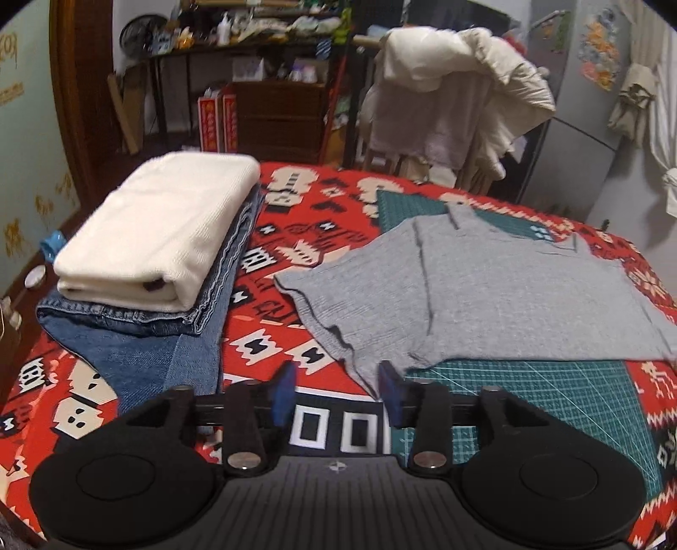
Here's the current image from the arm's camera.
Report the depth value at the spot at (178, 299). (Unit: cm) 20.3 centimeters
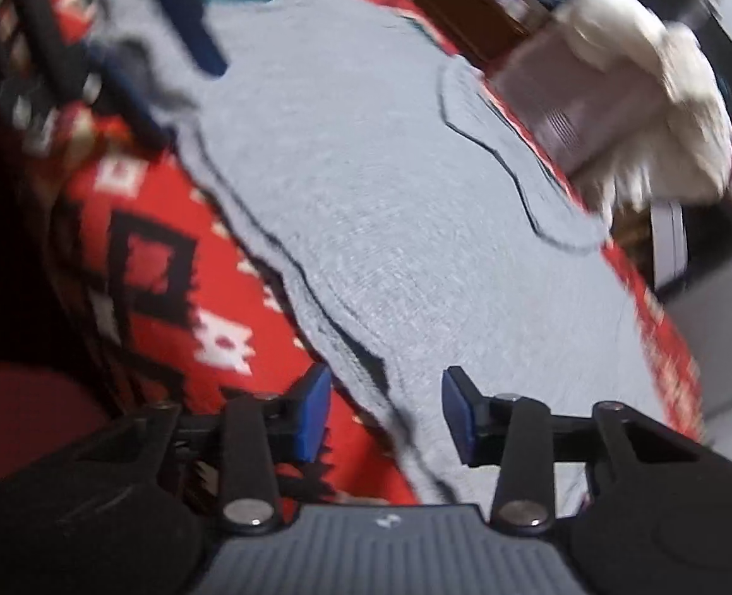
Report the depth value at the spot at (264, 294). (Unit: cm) 18.6 centimeters
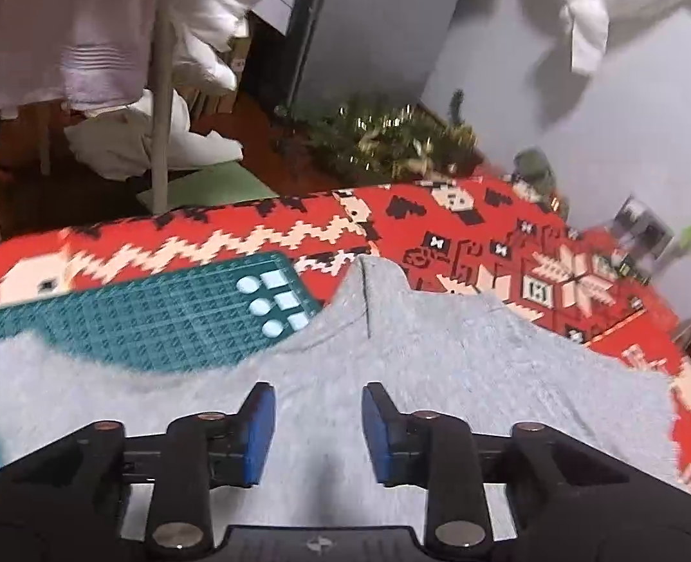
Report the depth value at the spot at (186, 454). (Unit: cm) 8.4 centimeters
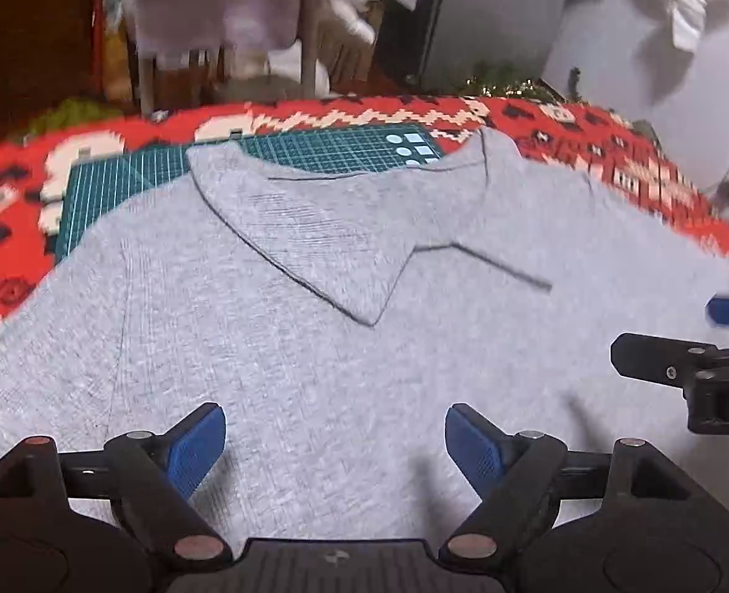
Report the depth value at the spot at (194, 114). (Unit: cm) 36.9 centimeters
